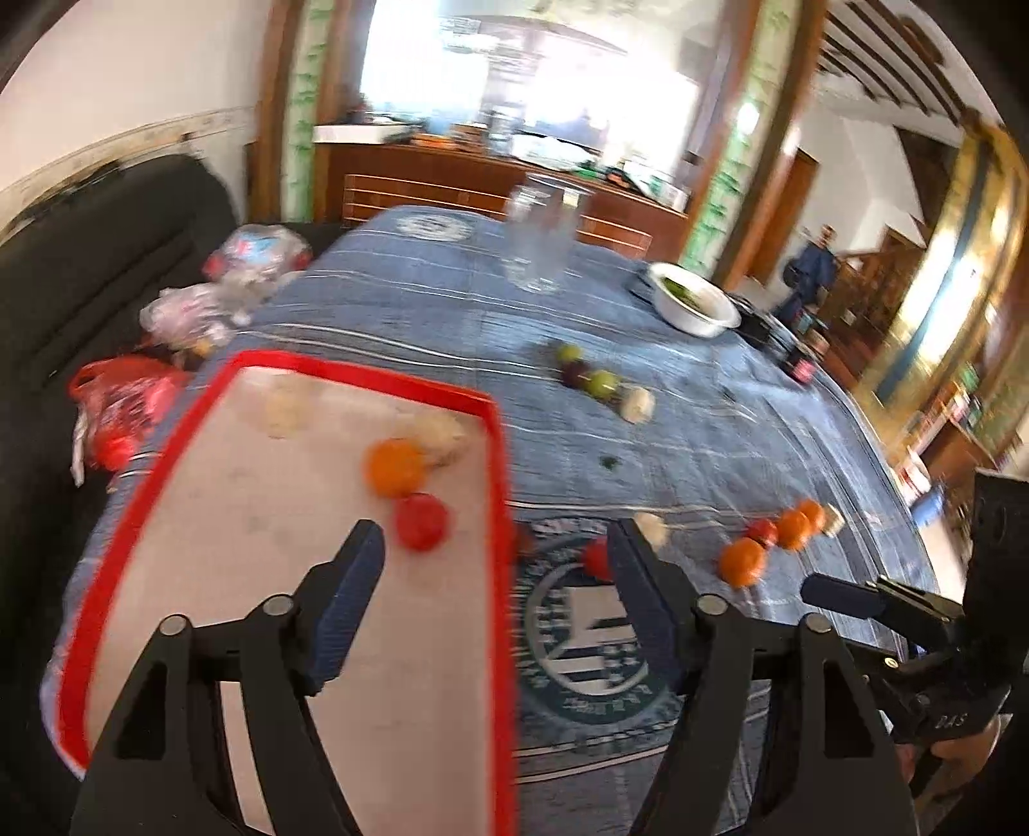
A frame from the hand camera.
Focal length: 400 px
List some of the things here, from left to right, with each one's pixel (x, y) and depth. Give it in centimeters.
clear plastic bag: [193, 318], 59.9 cm
clear plastic bag: [256, 261], 76.7 cm
white tray with red rim: [259, 483], 20.8 cm
orange fruit: [395, 468], 21.6 cm
red tomato: [422, 520], 19.9 cm
clear glass pitcher: [545, 213], 43.1 cm
green fruit: [567, 354], 37.2 cm
red tomato: [593, 559], 21.9 cm
green fruit: [602, 385], 35.0 cm
white bowl: [719, 314], 52.3 cm
orange fruit: [742, 563], 22.2 cm
red tomato: [764, 531], 24.8 cm
orange fruit: [795, 528], 25.4 cm
orange fruit: [813, 510], 26.9 cm

